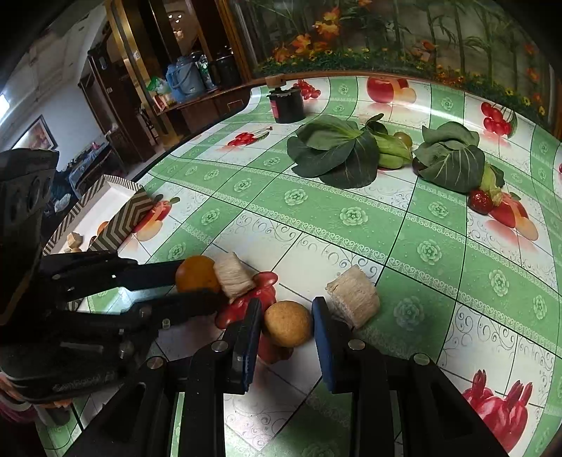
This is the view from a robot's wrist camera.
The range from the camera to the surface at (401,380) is 6.1 cm.
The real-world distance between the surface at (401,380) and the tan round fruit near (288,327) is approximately 6.1 cm.
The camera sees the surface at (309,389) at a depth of 10.1 cm.
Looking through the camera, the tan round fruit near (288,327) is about 10.4 cm away.
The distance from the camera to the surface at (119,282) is 11.5 cm.
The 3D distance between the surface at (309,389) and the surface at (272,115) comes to 45.0 cm.
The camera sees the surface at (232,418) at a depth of 9.7 cm.
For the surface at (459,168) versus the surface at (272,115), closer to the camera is the surface at (459,168).
